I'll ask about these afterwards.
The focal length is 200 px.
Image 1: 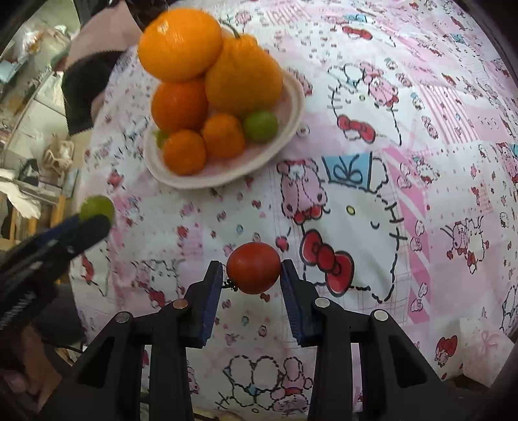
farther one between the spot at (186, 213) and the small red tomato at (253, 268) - The spot at (186, 213)
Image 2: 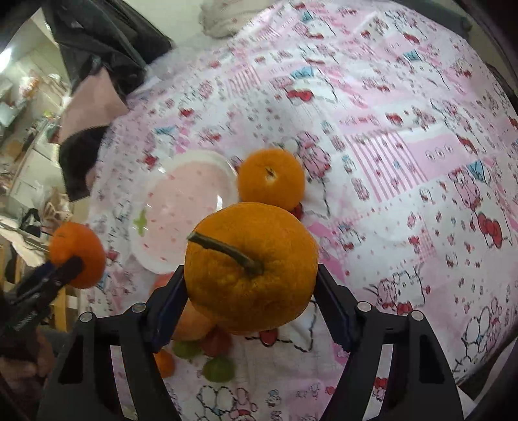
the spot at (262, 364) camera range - 17cm
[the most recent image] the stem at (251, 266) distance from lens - 8cm
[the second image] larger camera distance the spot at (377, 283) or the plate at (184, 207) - The plate at (184, 207)
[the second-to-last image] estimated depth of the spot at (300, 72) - 20cm
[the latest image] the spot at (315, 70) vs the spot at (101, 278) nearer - The spot at (101, 278)
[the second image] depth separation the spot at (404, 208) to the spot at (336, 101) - 9cm
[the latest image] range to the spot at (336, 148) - 24cm
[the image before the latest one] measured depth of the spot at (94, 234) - 10cm
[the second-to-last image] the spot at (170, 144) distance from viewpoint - 17cm
